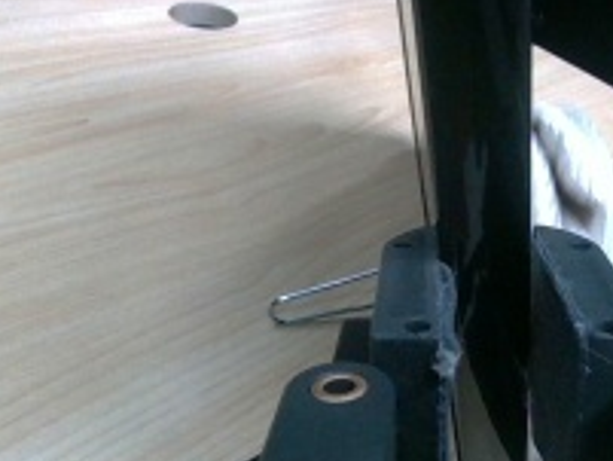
the small metal paper clip located at (318, 300) vs pixel (129, 111) closest: the small metal paper clip located at (318, 300)
straight-line distance the small metal paper clip located at (318, 300) to pixel (129, 111): 17.8 cm
pixel (74, 239) distance to camera: 31.3 cm
pixel (129, 352) observed depth: 26.5 cm
pixel (242, 212)–pixel (74, 239) distance: 7.6 cm
pixel (178, 340) depth: 27.2 cm
true distance pixel (251, 203) to pixel (178, 340): 9.8 cm
